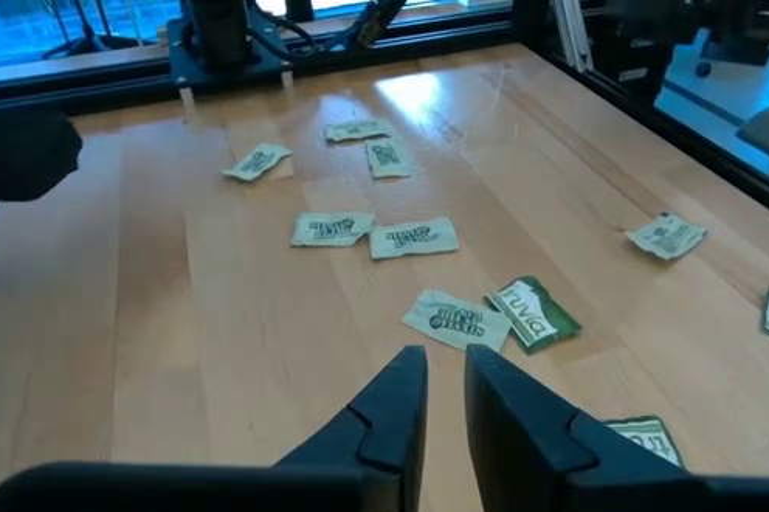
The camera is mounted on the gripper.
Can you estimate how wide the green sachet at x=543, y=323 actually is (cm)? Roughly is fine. Around 5 cm, I'd say.
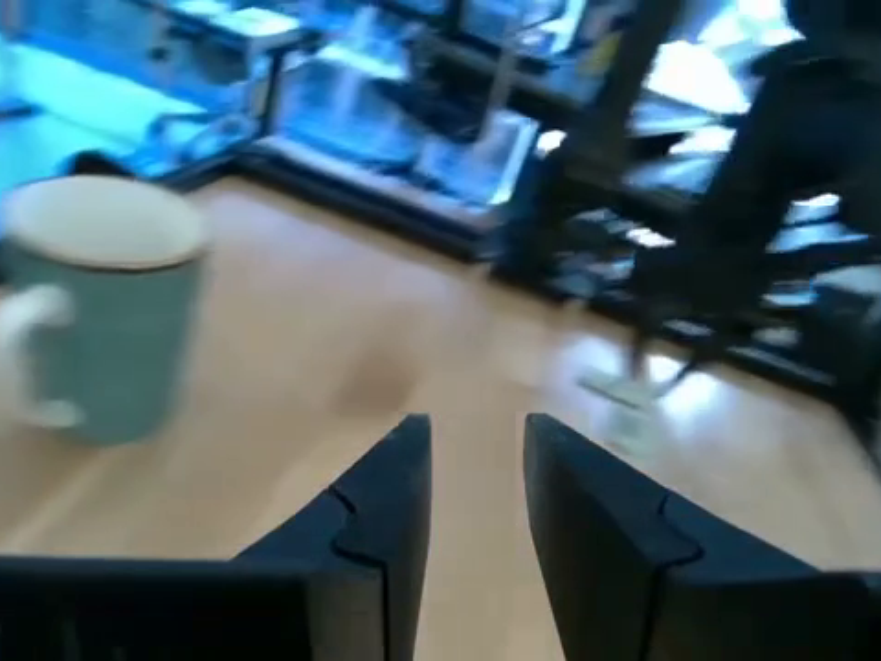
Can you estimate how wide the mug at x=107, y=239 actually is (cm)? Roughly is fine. Around 8 cm, I'd say.
